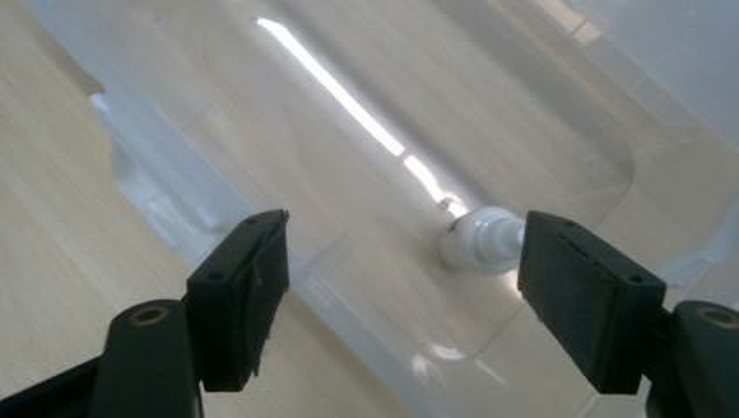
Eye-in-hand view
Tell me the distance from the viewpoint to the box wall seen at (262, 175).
The camera is 22.5 cm from the box wall seen at (262, 175).

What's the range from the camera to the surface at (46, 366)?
Close to 21.2 cm.

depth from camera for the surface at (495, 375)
I'd say 21.2 cm.

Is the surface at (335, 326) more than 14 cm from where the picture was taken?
yep

